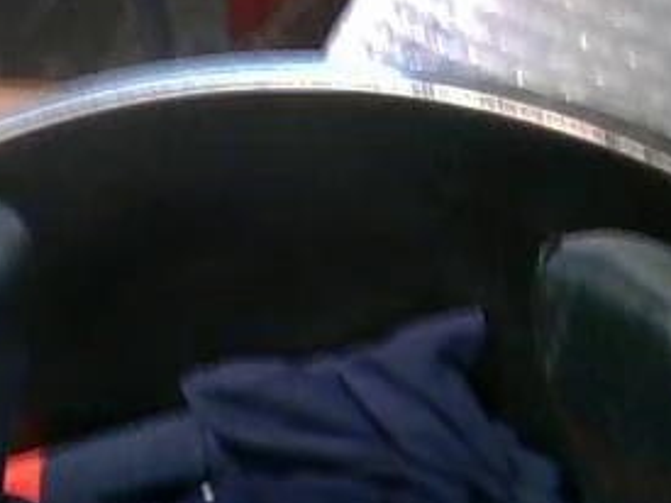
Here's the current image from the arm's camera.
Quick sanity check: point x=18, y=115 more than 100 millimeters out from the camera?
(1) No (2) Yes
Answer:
2
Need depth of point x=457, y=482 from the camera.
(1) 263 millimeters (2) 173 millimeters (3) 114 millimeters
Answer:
1
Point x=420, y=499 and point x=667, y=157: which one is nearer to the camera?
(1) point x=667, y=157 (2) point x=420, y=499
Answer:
1
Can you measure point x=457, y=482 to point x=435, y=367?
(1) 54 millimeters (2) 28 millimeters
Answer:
2
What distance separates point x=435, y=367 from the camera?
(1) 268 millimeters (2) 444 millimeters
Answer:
1
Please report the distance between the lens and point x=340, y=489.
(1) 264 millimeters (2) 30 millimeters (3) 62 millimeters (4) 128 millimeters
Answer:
1
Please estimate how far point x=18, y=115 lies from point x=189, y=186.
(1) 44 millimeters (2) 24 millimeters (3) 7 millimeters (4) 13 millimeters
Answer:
1
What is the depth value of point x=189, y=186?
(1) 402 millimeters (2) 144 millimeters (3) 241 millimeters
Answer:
3
